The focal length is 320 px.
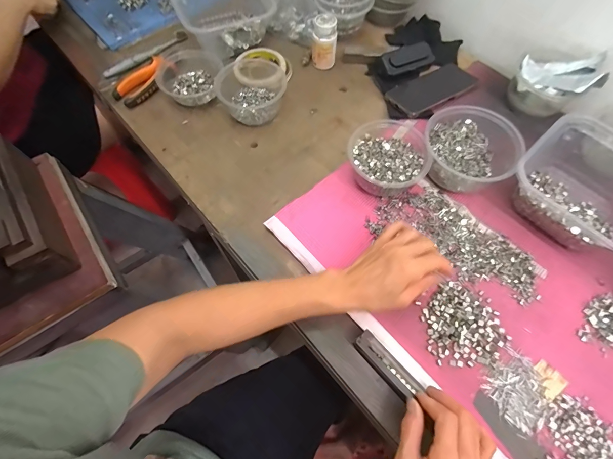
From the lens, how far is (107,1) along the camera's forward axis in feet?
2.24

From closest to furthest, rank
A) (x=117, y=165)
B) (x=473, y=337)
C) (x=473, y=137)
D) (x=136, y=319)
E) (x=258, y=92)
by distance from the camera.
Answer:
(x=136, y=319) < (x=473, y=337) < (x=473, y=137) < (x=258, y=92) < (x=117, y=165)

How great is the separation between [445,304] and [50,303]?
54.6 centimetres

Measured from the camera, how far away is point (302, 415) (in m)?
0.55

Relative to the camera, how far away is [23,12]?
0.58 metres

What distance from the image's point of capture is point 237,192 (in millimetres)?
503

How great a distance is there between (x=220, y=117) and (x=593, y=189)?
1.985 feet

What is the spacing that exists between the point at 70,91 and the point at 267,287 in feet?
2.22

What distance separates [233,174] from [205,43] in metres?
0.28

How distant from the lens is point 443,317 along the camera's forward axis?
40.8cm

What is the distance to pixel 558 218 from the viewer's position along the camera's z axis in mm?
427

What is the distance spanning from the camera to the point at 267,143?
1.800ft

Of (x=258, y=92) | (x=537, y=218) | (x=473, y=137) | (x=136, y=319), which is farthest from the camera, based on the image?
(x=258, y=92)

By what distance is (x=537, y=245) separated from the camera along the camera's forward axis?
0.46 meters

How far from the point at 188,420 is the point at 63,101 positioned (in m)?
0.70

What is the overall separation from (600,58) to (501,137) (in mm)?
179

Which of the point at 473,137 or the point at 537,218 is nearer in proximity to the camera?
the point at 537,218

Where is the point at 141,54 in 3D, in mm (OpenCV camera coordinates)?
(-315, -334, 617)

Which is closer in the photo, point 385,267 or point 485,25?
point 385,267

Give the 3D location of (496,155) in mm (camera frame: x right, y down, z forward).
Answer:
(297, -115, 505)

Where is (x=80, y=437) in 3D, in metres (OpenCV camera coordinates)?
(-0.159, 0.146, 0.227)

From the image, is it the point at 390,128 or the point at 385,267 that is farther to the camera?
the point at 390,128

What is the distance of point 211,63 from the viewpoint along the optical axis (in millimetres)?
589
